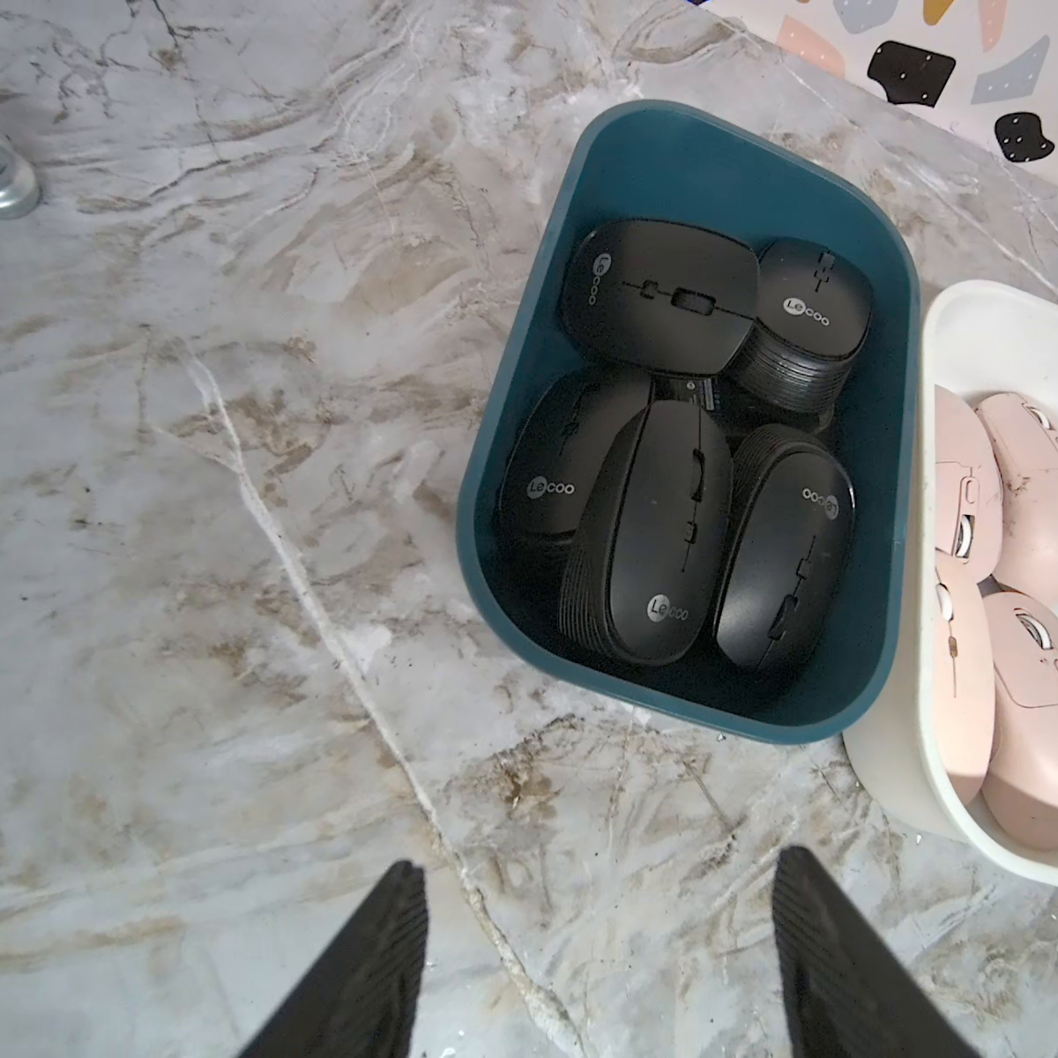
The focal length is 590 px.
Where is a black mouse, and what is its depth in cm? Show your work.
Position in the image: (644, 560)
Opposite edges: (615, 657), (694, 406)
Size in the image = √((694 - 615)² + (657 - 406)²) = 263 px
Real size ≈ 8.7 cm
Distance from the camera = focal length · real size / size in the image = 590 · 8.7 / 263 = 19.5 cm
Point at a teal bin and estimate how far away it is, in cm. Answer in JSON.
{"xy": [662, 163], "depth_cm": 27.6}
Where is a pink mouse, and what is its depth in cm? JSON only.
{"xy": [1050, 769], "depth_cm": 25.7}
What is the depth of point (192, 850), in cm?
20.5
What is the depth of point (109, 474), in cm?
23.0
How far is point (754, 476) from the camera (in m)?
0.230
